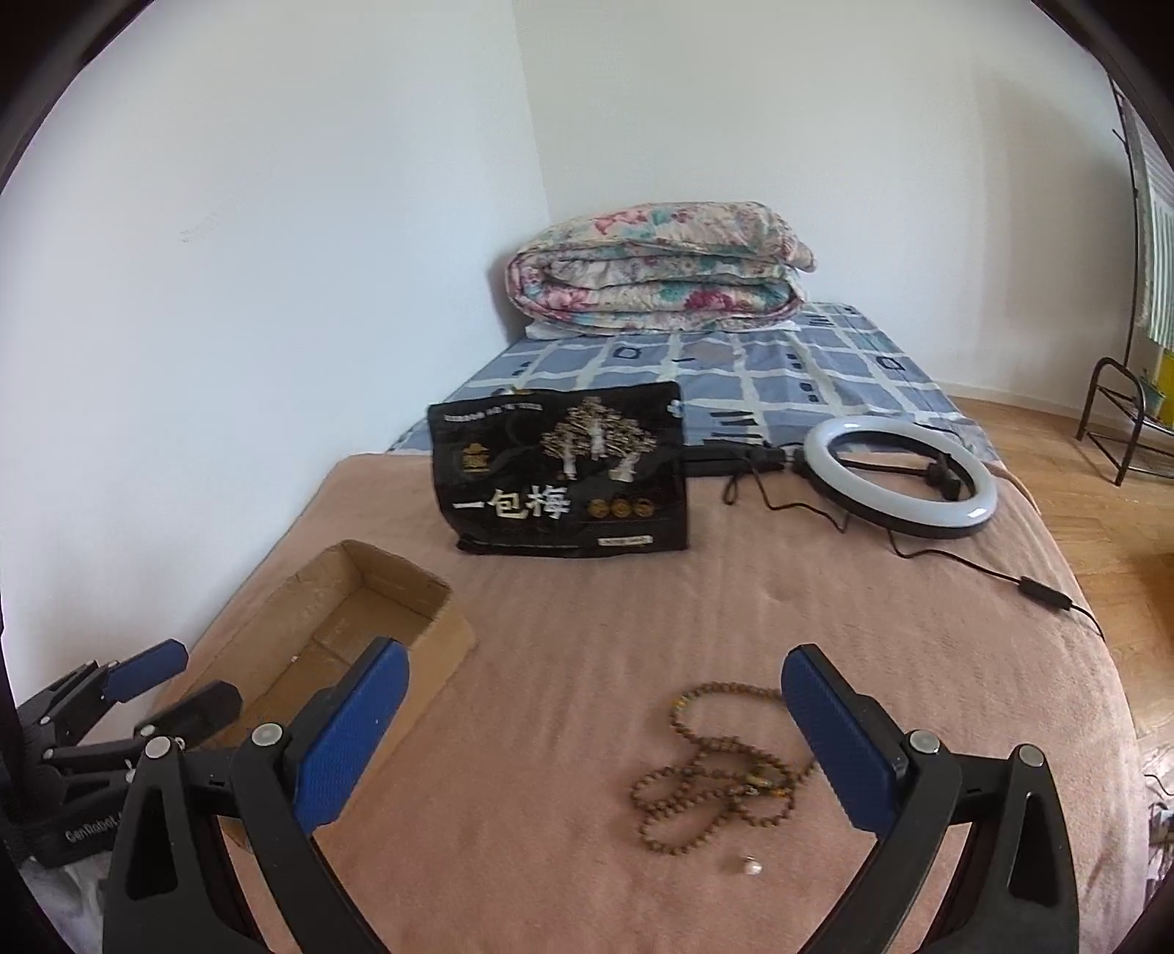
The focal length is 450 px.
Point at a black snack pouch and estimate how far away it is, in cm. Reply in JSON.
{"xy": [532, 472], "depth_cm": 40.6}
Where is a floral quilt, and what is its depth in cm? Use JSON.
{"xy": [658, 266], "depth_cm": 94.7}
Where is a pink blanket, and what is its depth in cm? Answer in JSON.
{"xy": [495, 829], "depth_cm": 22.5}
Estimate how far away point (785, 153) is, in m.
0.994
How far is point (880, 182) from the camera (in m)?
0.944
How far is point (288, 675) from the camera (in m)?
0.329
